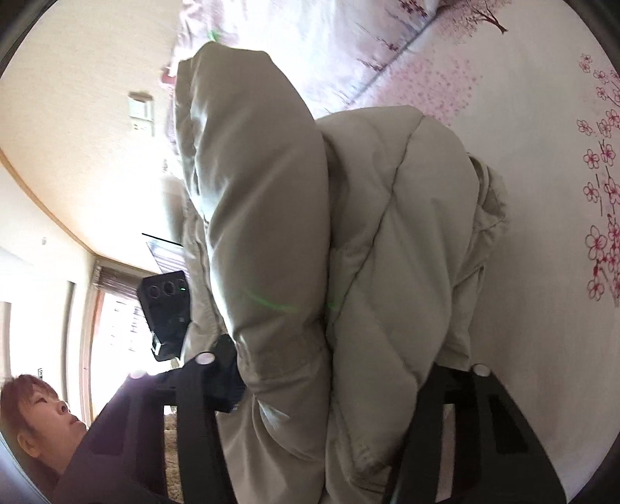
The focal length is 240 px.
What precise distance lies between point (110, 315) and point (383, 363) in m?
3.473

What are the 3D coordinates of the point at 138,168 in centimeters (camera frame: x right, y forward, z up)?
(-66.0, 72.1, 33.1)

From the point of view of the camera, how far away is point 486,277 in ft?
0.325

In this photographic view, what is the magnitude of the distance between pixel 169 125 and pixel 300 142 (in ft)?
1.950

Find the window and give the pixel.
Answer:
(116, 322)

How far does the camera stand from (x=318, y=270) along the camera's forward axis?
76 millimetres

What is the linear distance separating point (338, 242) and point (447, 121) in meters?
0.151

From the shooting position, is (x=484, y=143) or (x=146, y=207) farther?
(x=146, y=207)

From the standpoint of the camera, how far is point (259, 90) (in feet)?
0.221

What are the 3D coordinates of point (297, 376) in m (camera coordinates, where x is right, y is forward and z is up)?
(-0.003, 0.072, -0.041)

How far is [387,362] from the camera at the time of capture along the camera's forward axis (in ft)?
0.207

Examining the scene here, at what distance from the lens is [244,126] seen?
0.067 meters

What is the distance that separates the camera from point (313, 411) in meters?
0.073

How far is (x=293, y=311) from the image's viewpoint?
72 mm

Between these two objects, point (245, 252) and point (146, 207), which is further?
point (146, 207)

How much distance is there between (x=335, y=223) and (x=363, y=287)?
0.022m

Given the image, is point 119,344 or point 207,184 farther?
point 119,344

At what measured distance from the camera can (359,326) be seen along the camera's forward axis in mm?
69
